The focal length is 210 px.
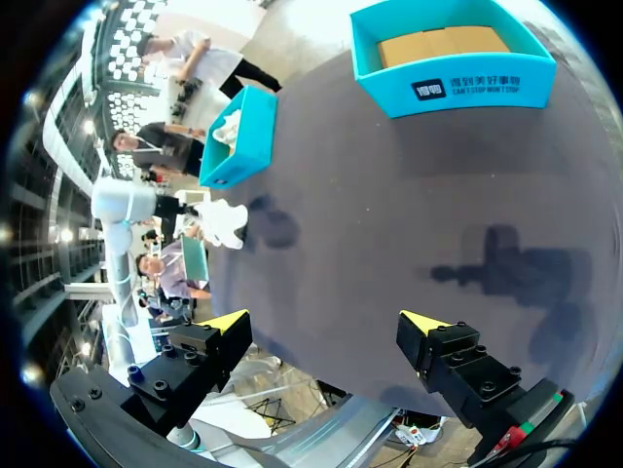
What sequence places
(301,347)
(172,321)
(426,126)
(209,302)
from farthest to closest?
(172,321) > (209,302) > (301,347) > (426,126)

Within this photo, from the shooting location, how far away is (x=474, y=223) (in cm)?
27.8

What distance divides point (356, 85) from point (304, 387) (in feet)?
7.33

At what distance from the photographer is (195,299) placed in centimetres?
398.3

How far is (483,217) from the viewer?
0.27m

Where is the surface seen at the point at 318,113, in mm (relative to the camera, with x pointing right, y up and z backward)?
(-18, 356, -501)

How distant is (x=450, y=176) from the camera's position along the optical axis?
30.3cm

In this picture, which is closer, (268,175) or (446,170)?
(446,170)

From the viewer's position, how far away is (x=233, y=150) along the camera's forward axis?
32.67 inches

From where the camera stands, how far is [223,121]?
0.72 meters

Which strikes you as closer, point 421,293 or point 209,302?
point 421,293

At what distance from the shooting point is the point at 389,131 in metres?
0.38

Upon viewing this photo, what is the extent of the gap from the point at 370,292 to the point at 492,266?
0.25m

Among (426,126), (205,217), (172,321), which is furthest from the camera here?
(172,321)

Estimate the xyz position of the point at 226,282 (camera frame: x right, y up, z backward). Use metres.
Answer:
(-0.448, -0.193, -0.840)

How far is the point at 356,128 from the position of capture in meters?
0.43

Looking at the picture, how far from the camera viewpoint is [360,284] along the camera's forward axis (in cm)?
41.9

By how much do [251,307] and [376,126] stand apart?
2.295ft

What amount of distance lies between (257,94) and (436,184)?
657mm

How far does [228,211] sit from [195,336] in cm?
43.3

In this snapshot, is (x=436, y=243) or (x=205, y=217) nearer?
(x=436, y=243)

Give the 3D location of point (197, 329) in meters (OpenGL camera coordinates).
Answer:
(-0.055, -0.038, -0.069)

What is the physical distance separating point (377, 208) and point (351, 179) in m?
0.09
